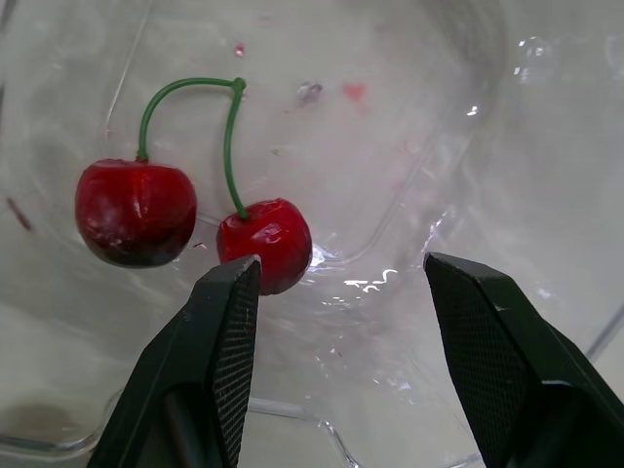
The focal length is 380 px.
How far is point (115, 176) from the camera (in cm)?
9.3
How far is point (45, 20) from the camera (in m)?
0.095
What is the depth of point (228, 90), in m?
0.111
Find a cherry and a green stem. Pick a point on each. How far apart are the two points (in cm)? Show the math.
Cherry: pixel (274, 231), depth ≈ 11.8 cm
Green stem: pixel (237, 85), depth ≈ 11.1 cm
Gap in the image plane ≈ 4.4 cm
Depth gap = 11.8 − 11.1 = 0.7 cm
Distance = √(gap in the image plane² + depth gap²) = √(4.4² + 0.7²) = 4.5 cm
